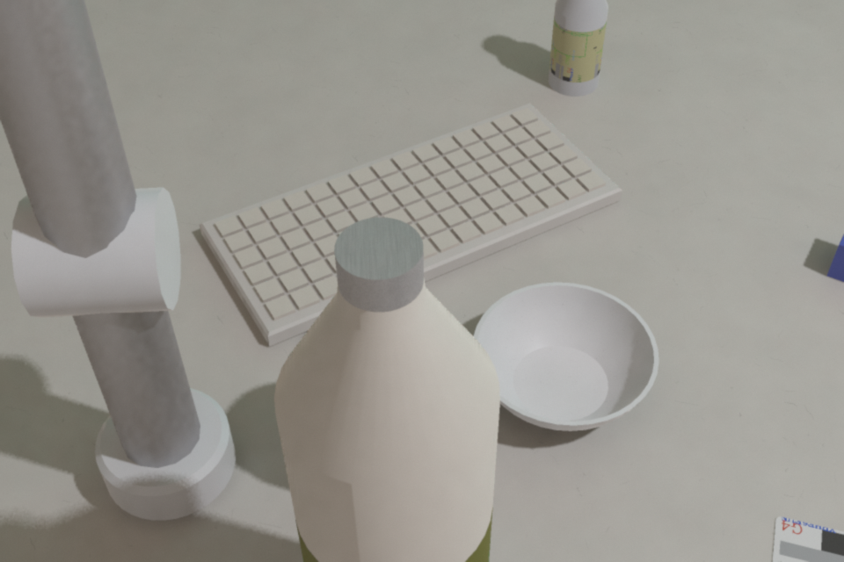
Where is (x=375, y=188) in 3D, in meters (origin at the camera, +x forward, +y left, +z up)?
(0.816, 0.036, 0.072)

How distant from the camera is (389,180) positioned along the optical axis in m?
0.822

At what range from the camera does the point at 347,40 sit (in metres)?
0.986

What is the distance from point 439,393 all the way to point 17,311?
0.483 meters

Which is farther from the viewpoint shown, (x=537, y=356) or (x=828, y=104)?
(x=828, y=104)

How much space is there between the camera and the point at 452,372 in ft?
1.240

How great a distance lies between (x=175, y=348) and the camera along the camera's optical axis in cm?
57.7

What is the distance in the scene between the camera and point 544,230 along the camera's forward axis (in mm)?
801

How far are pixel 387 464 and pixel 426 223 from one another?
0.427m

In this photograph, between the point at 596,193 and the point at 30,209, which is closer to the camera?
the point at 30,209

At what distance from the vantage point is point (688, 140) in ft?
2.881

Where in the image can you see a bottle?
(389, 414)

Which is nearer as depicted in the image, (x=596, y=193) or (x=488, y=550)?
(x=488, y=550)

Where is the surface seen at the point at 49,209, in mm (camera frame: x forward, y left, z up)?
(473, 168, 32)

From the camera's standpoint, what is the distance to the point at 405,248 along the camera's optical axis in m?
0.352

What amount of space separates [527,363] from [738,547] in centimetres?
18.0

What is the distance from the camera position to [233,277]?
757 millimetres

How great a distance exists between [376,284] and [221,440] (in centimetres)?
32.3
